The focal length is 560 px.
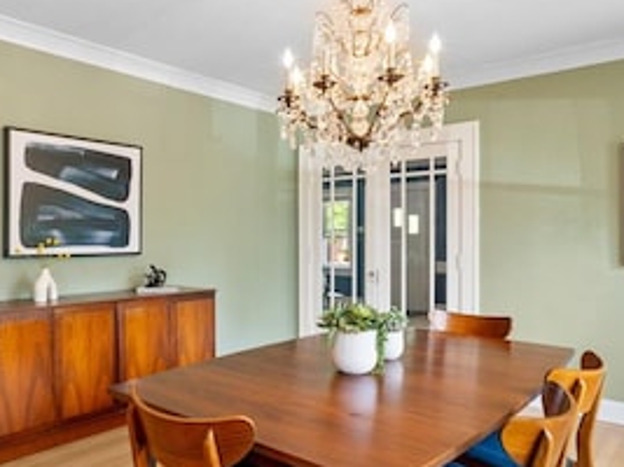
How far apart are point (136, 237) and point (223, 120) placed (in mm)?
1295

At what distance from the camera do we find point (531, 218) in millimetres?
4132

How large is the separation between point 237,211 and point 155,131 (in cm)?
104

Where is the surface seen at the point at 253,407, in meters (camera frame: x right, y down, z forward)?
(-0.19, 0.51, 1.65)

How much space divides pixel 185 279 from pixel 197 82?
1525mm

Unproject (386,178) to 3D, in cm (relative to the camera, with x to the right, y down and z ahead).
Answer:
(56, -46, 468)

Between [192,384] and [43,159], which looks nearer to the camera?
[192,384]

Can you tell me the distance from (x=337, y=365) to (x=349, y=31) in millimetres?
1408

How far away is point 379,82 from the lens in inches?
87.7

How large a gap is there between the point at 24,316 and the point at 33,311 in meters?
0.05

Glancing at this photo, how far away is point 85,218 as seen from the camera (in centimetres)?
345

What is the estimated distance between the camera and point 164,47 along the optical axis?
3.56m

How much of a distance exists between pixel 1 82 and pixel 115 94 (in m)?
0.78

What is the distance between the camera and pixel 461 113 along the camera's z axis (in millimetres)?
4355

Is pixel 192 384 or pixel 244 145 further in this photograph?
pixel 244 145

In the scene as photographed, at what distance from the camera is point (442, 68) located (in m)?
4.24

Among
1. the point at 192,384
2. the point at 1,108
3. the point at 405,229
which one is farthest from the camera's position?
the point at 405,229

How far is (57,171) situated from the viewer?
329 centimetres

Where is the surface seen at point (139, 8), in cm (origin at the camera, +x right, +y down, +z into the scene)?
(-97, -124, 292)

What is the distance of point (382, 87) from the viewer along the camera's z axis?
7.26 feet

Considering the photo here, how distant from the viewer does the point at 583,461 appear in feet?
6.54

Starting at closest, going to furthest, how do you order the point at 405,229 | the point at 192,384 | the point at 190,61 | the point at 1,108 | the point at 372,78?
the point at 192,384, the point at 372,78, the point at 1,108, the point at 190,61, the point at 405,229

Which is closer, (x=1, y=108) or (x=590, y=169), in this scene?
(x=1, y=108)
